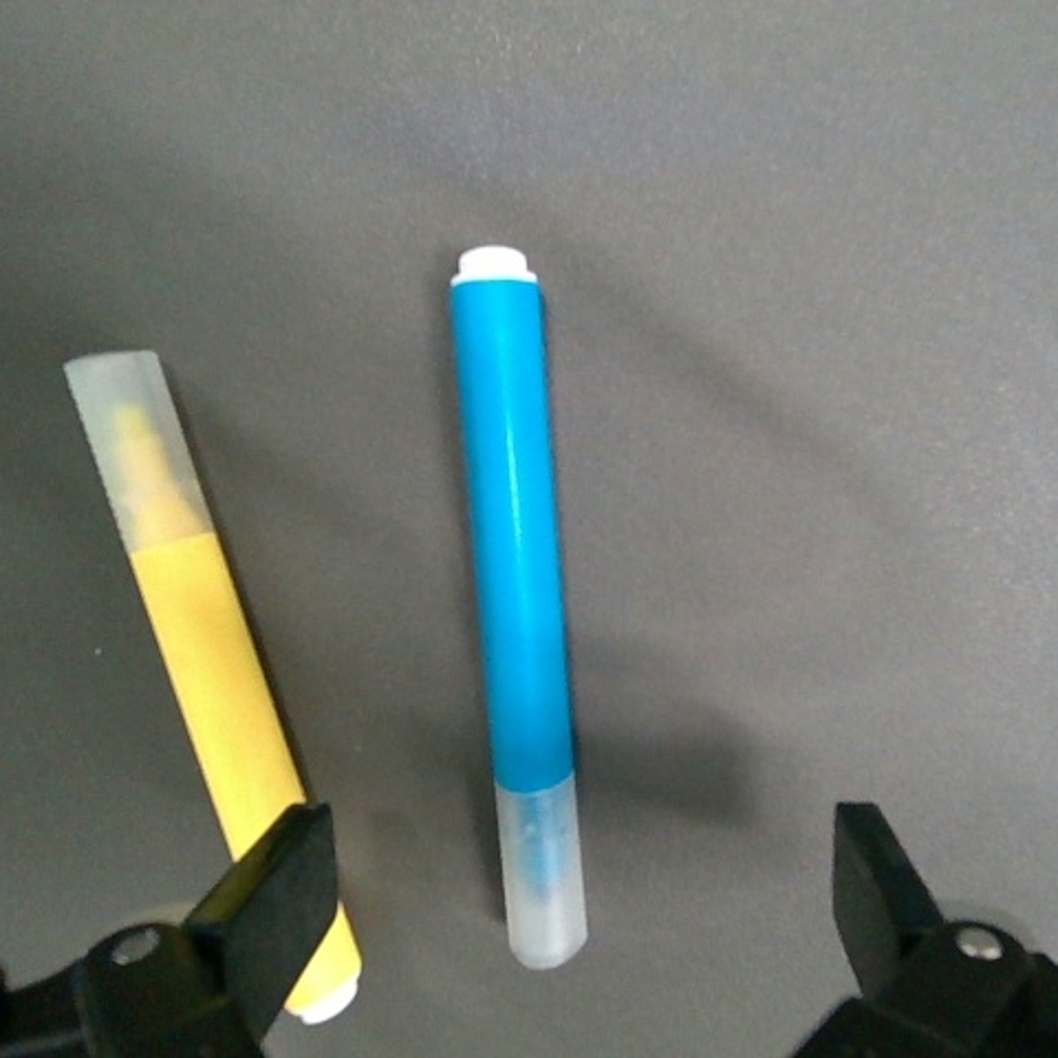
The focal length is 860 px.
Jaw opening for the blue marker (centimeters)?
1.5
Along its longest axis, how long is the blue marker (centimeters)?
13.5
